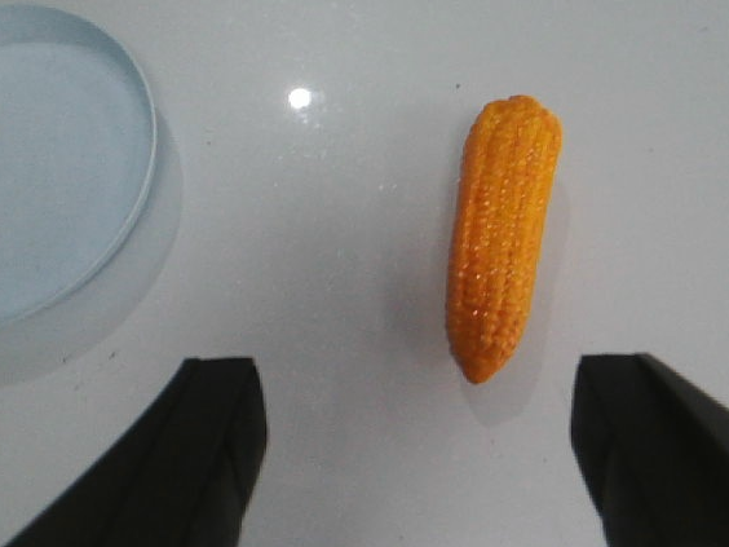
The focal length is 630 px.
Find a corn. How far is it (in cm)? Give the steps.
Location: (515, 141)
Opposite edges: (468, 380), (522, 96)
Size in pixels = √((522 − 468)² + (380 − 96)²) = 289 px
Physical size ≈ 13.7 cm
Distance from the camera = focal length × physical size / size in pixels = 630 × 13.7 / 289 = 29.9 cm
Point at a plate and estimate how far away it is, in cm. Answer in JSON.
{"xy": [75, 141], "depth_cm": 35.0}
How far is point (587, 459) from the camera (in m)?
0.10
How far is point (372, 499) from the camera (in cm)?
28.9
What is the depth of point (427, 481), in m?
0.29
